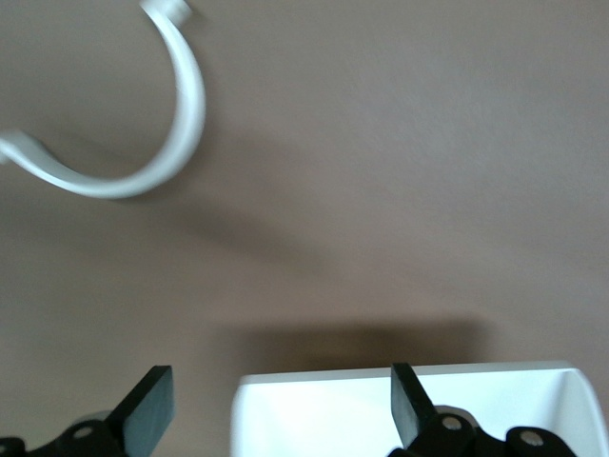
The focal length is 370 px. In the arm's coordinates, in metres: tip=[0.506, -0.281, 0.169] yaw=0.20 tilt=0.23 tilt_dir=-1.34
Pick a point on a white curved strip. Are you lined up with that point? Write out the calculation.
White curved strip: pixel (20, 148)
Going straight down, the gripper lands at: (294, 240)
Gap right in the image: about -0.215 m
Gap up in the image: about 0.088 m
Image right, in the arm's axes = (cos(yaw), sin(yaw)) = (cos(0.20), sin(0.20)) = (0.980, 0.199)
Image up, in the arm's axes = (-sin(yaw), cos(yaw)) = (-0.199, 0.980)
Move = gap right * image right + gap up * image up = -0.215 * (0.980, 0.199) + 0.088 * (-0.199, 0.980) = (-0.228, 0.043) m
Goal = tip + move = (0.506, -0.281) + (-0.228, 0.043) = (0.278, -0.238) m
Length of the move = sqrt((-0.228)^2 + 0.043^2) = 0.232 m
Lined up (within 0.02 m)? 0.232 >= 0.02, so no
